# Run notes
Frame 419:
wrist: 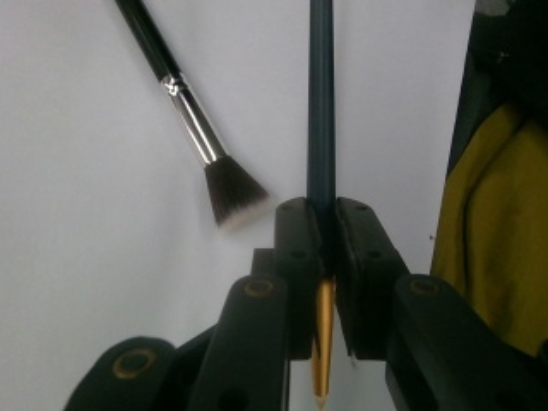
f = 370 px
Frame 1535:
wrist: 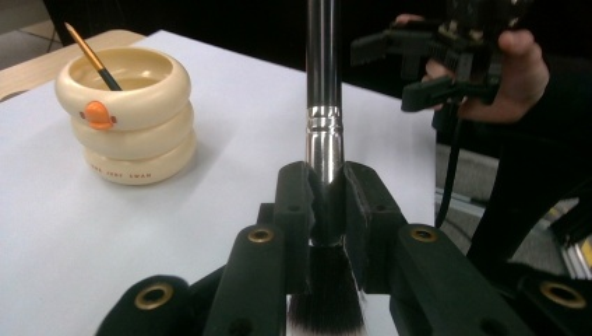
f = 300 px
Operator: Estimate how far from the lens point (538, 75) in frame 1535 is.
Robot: 285mm.
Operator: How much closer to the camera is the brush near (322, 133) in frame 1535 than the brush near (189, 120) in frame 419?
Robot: 84mm.
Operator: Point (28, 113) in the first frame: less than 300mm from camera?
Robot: Yes.
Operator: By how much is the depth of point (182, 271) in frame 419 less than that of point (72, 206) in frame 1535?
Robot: 93mm.
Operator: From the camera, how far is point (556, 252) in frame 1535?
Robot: 1183mm.
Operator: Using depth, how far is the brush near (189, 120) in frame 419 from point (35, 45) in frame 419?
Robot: 82mm.
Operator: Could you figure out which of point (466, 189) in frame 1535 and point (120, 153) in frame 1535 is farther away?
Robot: Point (466, 189) in frame 1535.
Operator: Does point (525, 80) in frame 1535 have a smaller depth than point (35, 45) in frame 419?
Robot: No.
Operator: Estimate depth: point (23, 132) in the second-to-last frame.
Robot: 171mm.
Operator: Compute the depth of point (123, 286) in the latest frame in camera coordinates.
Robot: 222mm.
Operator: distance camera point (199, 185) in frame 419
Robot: 176mm.
